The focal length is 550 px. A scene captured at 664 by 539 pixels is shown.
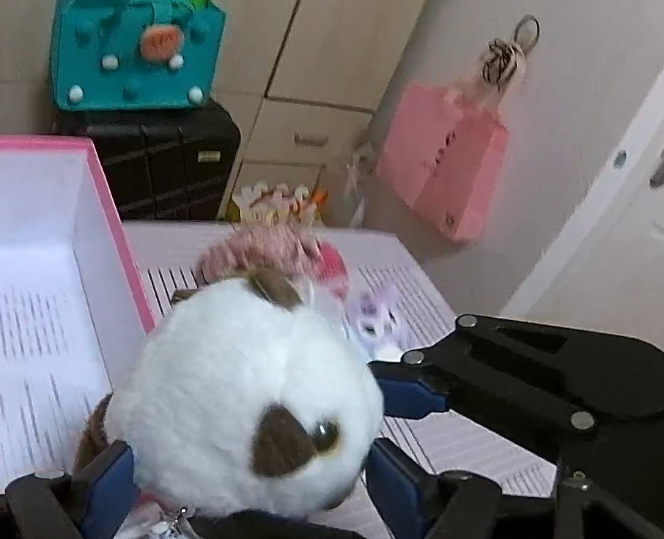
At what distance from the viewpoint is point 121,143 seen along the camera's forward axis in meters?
0.88

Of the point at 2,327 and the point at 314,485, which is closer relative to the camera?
the point at 314,485

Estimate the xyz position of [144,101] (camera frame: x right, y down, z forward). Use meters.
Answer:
(-0.325, -0.308, 0.909)

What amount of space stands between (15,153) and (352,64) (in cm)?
107.3

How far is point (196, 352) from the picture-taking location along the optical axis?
131 millimetres

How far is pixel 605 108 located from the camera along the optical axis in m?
0.89

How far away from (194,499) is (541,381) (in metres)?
0.11

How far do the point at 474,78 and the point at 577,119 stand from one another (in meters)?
0.26

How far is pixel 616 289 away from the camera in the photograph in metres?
1.22

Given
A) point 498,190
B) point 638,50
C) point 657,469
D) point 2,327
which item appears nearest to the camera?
point 657,469

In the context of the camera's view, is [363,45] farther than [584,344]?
Yes

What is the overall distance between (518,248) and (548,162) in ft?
0.60

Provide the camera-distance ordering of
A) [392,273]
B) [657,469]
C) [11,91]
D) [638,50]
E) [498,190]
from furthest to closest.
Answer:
[498,190] > [11,91] > [638,50] > [392,273] > [657,469]

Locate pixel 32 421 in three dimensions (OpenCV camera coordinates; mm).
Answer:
(-187, 94, 297)

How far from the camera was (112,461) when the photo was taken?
112 millimetres

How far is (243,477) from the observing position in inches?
4.89

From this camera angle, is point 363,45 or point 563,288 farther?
point 363,45

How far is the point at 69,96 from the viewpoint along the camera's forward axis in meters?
0.82

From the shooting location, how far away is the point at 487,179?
1.07 metres

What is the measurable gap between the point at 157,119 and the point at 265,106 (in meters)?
0.38

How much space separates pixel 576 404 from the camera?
15.1 cm

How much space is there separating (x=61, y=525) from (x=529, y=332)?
0.515 feet

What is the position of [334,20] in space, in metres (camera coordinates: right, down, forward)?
(0.022, -0.575, 1.176)
